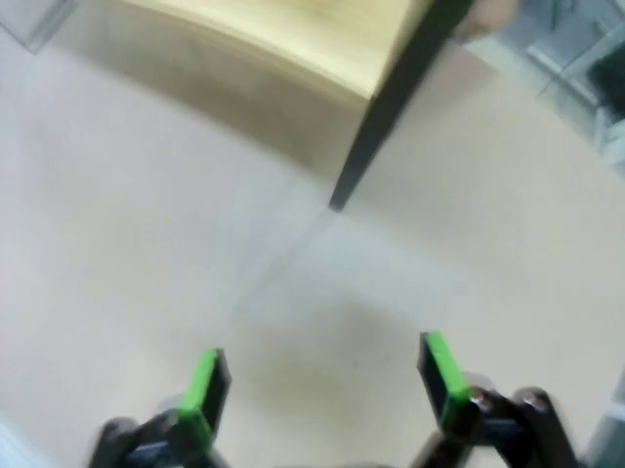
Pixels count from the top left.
The distance between the lens and the spot at x=98, y=335 is 26 cm.
Looking through the camera, the spot at x=395, y=324 is about 27 cm away.
The spot at x=425, y=148 lies at a distance from the spot at x=395, y=324 of about 15 cm.
Relative to the camera, the spot at x=132, y=334 sits at a depth of 26 cm.
The range from the camera to the spot at x=376, y=289 is 27 cm.
The spot at x=553, y=278 has a depth from the camera of 28 cm.
distance from the spot at x=98, y=335 to the spot at x=250, y=440 is roughly 16 cm
The spot at x=425, y=148 lies at roughly 28 cm from the camera.
